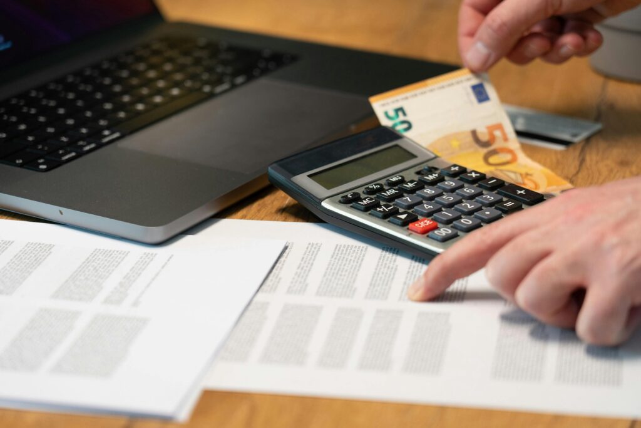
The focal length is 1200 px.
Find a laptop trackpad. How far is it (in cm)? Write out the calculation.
Position in the image: (251, 126)
Edges: (123, 147), (367, 104)
Span in the image = sqrt((367 - 123)**2 + (147 - 104)**2) = 248 px
Actual span ~ 13.3 cm
Depth = focal length * actual span / span in the image = 1200 * 13.3 / 248 = 64.4 cm
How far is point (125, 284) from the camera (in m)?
0.523
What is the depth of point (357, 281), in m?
0.522
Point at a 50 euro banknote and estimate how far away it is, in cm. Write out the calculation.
Position in the image: (463, 128)
Edges: (394, 89), (571, 186)
Span in the image = sqrt((571 - 394)**2 + (186 - 89)**2) = 202 px
Actual span ~ 10.6 cm
Depth = focal length * actual span / span in the image = 1200 * 10.6 / 202 = 63.0 cm
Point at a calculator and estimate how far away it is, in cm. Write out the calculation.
Position in the image: (397, 192)
Edges: (268, 170), (541, 202)
Span in the image = sqrt((541 - 268)**2 + (202 - 170)**2) = 275 px
Actual span ~ 12.8 cm
Depth = focal length * actual span / span in the image = 1200 * 12.8 / 275 = 55.9 cm
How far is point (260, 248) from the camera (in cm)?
55.1
